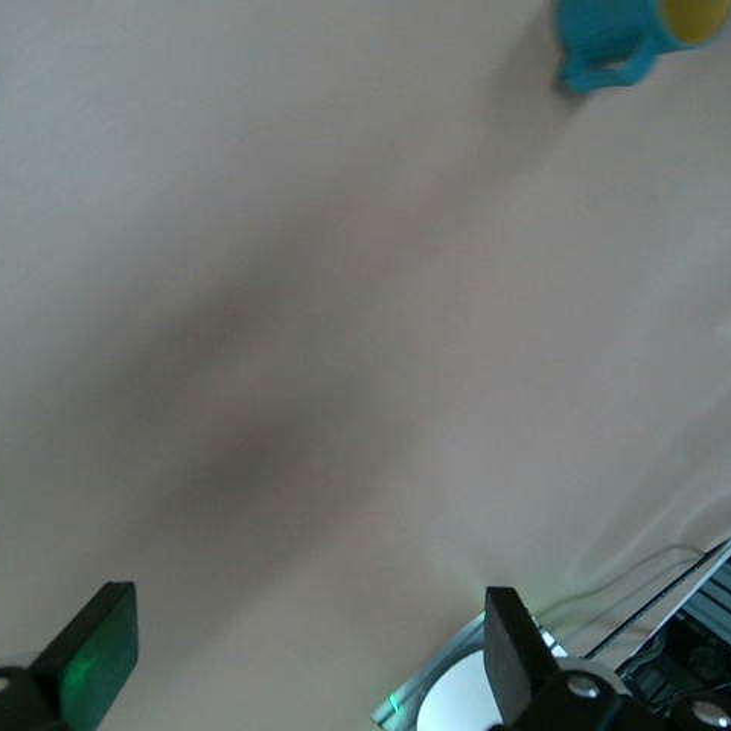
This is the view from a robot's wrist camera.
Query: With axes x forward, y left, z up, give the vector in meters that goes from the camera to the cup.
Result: (0.411, -0.186, 0.234)
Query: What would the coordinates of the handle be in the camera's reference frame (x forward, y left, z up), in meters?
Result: (0.445, -0.173, 0.224)
